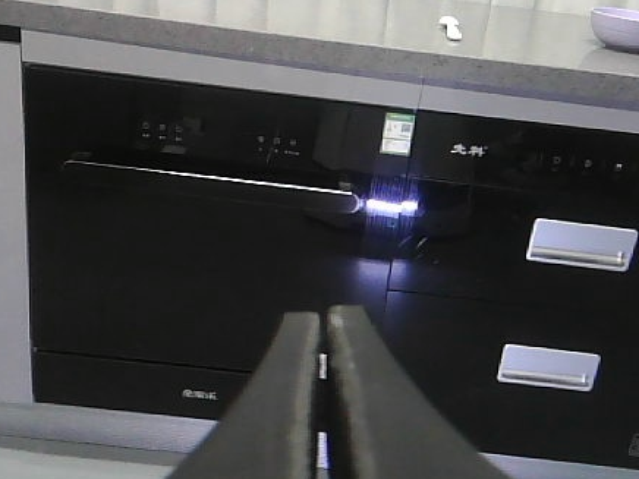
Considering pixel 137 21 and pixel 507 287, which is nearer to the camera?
pixel 137 21

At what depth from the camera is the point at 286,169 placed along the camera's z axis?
1122 mm

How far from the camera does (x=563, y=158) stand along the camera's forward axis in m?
1.104

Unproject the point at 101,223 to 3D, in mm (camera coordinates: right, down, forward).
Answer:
(-342, -25, 1165)

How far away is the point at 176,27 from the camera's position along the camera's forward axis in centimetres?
102.0

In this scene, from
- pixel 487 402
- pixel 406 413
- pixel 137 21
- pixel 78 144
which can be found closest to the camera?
pixel 406 413

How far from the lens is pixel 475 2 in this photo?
1600mm

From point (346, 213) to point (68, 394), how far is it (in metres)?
0.598

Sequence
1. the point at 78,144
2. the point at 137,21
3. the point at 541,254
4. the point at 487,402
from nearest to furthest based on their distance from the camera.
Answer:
the point at 137,21 → the point at 78,144 → the point at 541,254 → the point at 487,402

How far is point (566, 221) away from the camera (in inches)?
45.33

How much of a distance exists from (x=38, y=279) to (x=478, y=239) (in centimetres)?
71.0

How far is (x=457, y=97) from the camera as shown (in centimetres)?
106.0

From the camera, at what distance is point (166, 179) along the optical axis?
111.1 centimetres

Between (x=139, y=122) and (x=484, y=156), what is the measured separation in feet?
1.699

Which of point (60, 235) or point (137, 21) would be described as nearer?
point (137, 21)

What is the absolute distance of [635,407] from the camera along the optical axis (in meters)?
1.312

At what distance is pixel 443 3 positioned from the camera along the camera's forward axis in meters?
1.513

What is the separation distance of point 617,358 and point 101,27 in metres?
0.976

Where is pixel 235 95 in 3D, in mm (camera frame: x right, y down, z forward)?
(-124, -210, 1071)

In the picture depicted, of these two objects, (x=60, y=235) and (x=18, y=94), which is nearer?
(x=18, y=94)

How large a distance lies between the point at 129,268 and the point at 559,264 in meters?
0.687

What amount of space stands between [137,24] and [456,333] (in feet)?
2.318

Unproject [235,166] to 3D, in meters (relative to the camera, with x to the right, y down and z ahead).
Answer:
(-0.129, -0.111, 1.122)
